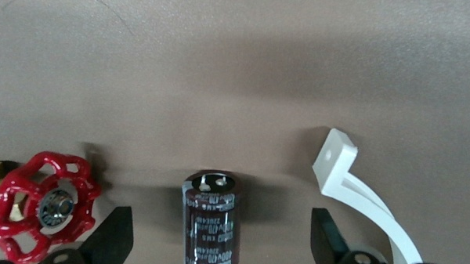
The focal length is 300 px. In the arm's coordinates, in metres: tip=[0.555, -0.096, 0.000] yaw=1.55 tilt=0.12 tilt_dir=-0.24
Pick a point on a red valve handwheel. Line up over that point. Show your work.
Red valve handwheel: pixel (41, 206)
Spot straight below the gripper: (221, 224)
Error right in the image: about -0.077 m
Error up in the image: about 0.027 m
Image right, in the arm's axes = (cos(yaw), sin(yaw)) = (cos(1.55), sin(1.55)) = (0.021, 1.000)
Image up, in the arm's axes = (-sin(yaw), cos(yaw)) = (-1.000, 0.021)
Move = error right * image right + error up * image up = -0.077 * (0.021, 1.000) + 0.027 * (-1.000, 0.021) = (-0.029, -0.076) m
Target = tip + move = (0.555, -0.096) + (-0.029, -0.076) = (0.526, -0.172) m
Distance to move = sqrt((-0.029)^2 + (-0.076)^2) = 0.081 m
Lined up before moving (within 0.02 m)? 0.081 >= 0.02, so no
